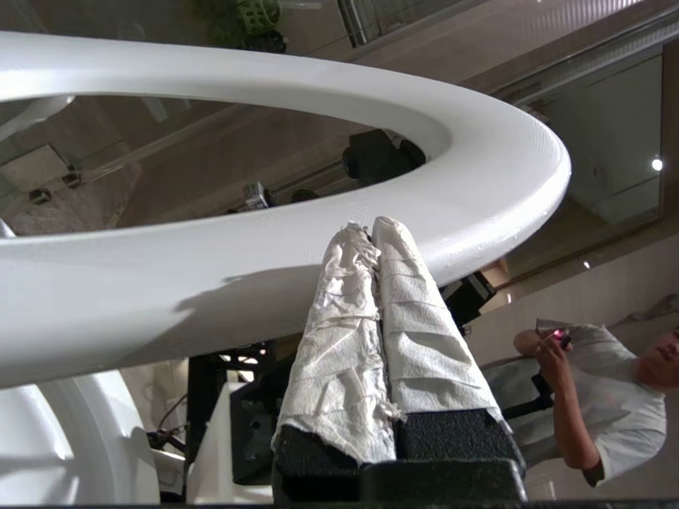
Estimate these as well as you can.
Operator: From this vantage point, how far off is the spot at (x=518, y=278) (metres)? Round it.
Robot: ~1.81 m.
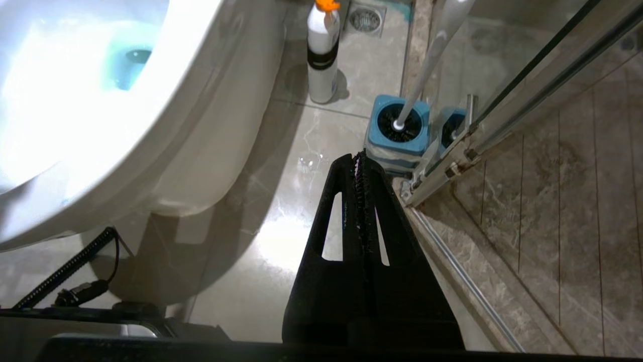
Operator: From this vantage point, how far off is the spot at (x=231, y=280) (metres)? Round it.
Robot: ~0.58 m.
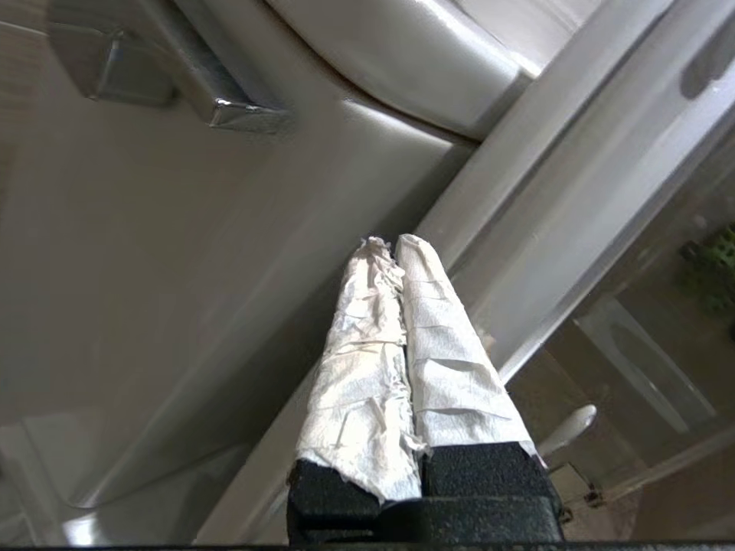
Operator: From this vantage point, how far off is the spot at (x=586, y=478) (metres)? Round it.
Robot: ~0.72 m.
